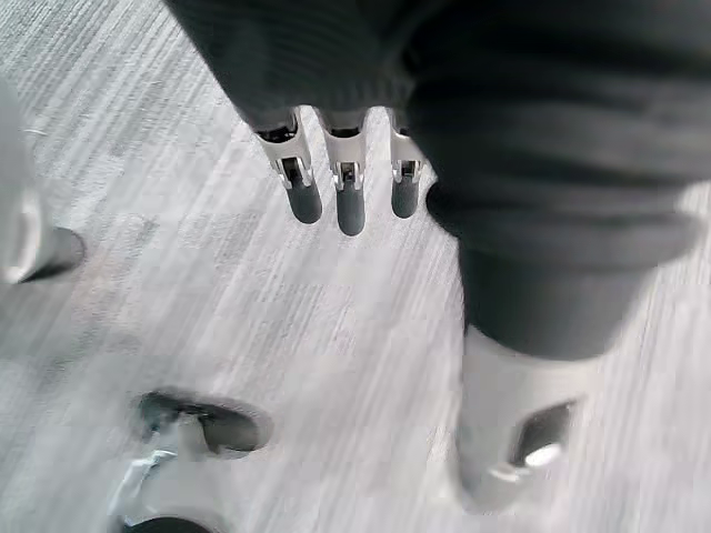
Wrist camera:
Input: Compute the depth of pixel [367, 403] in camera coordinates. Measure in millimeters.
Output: approx. 600 mm
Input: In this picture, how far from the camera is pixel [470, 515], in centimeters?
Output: approx. 69.2 cm
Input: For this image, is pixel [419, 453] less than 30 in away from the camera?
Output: yes
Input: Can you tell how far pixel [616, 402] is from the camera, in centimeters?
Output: approx. 85.4 cm
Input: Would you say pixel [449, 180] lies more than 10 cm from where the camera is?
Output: no
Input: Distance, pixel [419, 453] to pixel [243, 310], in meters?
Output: approx. 0.427 m
